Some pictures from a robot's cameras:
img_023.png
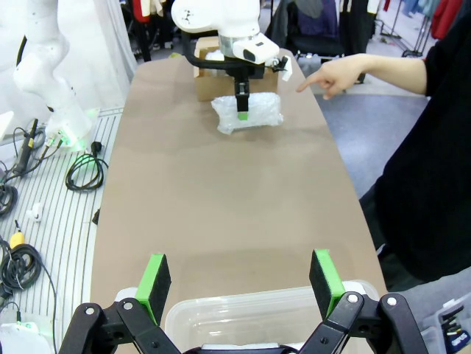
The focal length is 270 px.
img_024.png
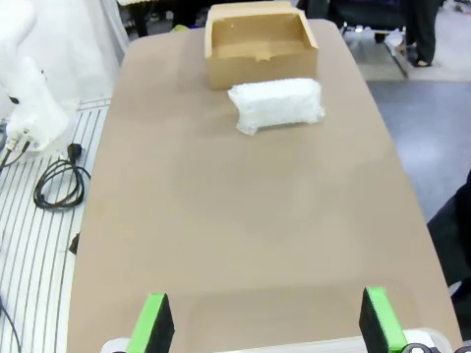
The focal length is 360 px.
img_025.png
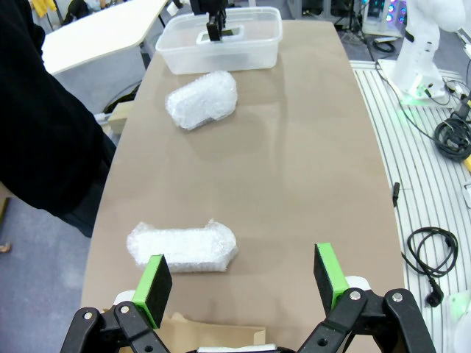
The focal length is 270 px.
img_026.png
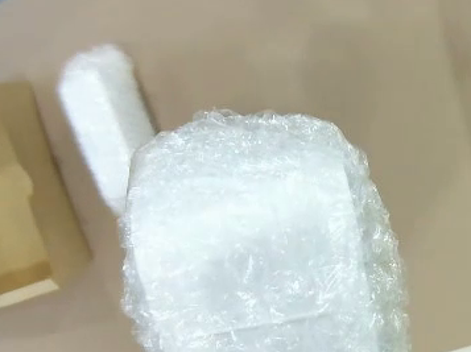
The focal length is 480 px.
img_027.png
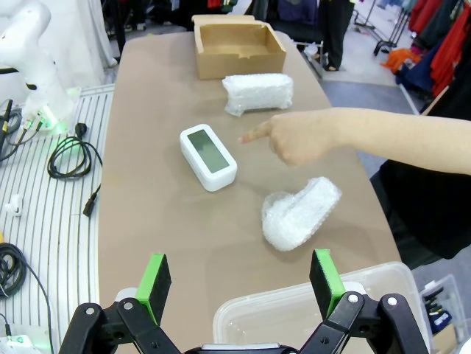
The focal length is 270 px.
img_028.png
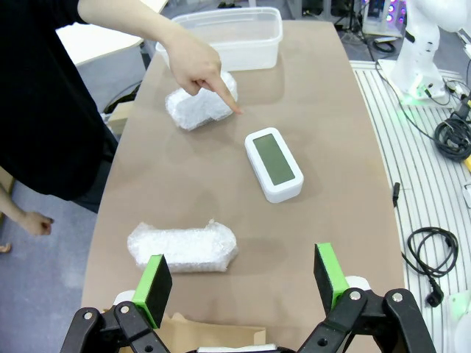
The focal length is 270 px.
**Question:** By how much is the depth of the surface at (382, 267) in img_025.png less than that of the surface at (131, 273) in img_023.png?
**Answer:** 95 millimeters.

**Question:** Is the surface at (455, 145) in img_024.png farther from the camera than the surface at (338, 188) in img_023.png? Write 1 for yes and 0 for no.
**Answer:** 1

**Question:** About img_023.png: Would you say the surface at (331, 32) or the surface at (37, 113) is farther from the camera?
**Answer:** The surface at (331, 32).

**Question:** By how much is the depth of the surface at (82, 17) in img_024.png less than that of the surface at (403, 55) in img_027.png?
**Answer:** 704 millimeters.

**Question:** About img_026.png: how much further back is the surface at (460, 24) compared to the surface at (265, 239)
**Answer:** Approximately 363 millimeters.

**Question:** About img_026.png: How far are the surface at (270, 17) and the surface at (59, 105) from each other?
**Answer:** Approximately 270 millimeters.

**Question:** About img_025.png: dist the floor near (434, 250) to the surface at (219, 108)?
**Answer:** Approximately 607 millimeters.

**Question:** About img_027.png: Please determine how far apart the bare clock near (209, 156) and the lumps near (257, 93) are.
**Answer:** Approximately 209 millimeters.

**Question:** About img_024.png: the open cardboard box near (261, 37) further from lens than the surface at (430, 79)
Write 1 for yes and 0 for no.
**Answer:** 0

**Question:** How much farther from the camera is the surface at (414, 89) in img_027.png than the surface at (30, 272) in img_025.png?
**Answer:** 989 millimeters.

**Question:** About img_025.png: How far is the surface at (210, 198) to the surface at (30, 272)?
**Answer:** Approximately 1858 millimeters.

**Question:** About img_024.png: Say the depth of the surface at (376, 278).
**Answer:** Approximately 495 millimeters.

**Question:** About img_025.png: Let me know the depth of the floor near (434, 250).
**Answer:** Approximately 506 millimeters.

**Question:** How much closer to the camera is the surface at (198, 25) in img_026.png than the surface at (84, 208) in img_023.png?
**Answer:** 228 millimeters.

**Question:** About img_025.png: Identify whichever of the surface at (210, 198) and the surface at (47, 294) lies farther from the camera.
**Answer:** The surface at (47, 294).

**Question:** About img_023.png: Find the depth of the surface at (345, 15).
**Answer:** Approximately 1884 millimeters.

